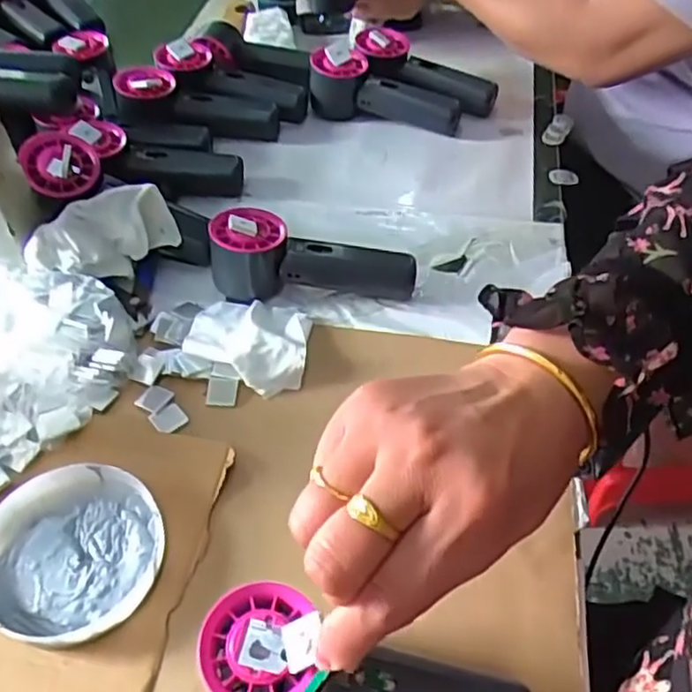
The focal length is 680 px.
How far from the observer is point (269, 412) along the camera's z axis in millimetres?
467

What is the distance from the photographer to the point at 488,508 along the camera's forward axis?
0.223 meters

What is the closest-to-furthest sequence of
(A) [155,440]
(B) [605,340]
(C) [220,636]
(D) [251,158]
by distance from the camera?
(B) [605,340], (C) [220,636], (A) [155,440], (D) [251,158]

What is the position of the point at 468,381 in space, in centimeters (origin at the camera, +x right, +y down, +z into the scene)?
(5.0, 1.5, 28.0)

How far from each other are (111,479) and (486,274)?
12.86 inches

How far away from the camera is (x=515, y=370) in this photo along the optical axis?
0.286m

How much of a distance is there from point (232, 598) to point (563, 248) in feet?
1.309

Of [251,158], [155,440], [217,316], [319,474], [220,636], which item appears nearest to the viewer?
[319,474]

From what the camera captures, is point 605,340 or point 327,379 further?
point 327,379

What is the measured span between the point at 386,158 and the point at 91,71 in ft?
1.095

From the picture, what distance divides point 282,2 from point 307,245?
500 millimetres

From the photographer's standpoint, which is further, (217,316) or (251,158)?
(251,158)

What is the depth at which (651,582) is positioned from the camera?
113.4 centimetres

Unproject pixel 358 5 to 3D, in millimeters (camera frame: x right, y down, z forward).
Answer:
(15, -403, 809)

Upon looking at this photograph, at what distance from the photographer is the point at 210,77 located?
710mm

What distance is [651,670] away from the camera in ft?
1.183

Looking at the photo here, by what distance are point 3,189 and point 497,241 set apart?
386 mm

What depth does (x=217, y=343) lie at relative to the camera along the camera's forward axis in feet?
1.586

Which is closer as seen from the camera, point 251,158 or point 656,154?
point 251,158

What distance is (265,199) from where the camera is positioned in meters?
0.627

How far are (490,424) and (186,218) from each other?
0.377 meters

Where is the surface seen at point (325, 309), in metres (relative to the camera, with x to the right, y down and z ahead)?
(-0.016, -0.029, 0.534)

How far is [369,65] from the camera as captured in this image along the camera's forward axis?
2.331 ft
